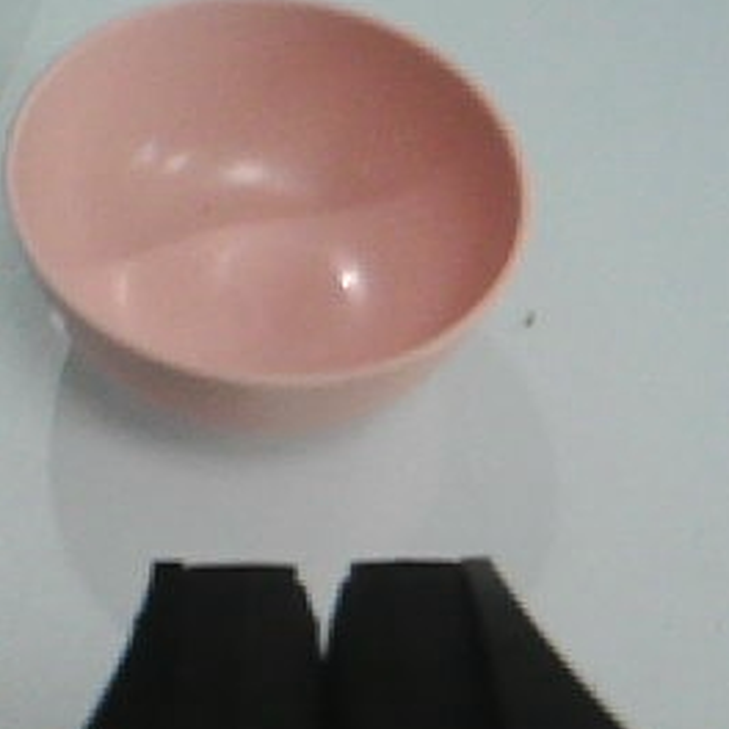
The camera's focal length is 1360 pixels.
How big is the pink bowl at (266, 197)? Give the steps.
True span ≈ 13.2 cm
Edge pixels: (32, 94), (477, 316)
Span in pixels = √((477 − 32)² + (316 − 94)²) = 497 px
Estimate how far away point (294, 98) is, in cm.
40.5
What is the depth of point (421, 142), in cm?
39.0
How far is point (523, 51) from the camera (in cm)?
48.5
